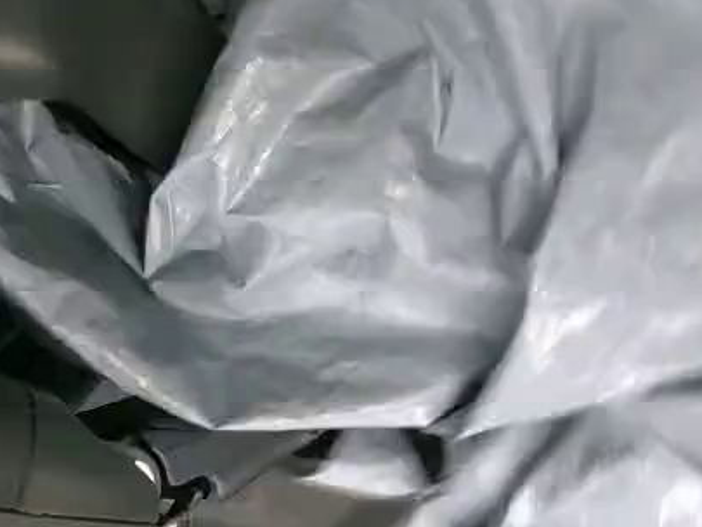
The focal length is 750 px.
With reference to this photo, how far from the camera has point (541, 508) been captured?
39.8cm

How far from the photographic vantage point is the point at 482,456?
16.07 inches

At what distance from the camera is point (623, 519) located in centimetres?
40.8

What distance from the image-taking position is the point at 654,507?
0.41 metres

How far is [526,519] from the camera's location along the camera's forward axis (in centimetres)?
40.2
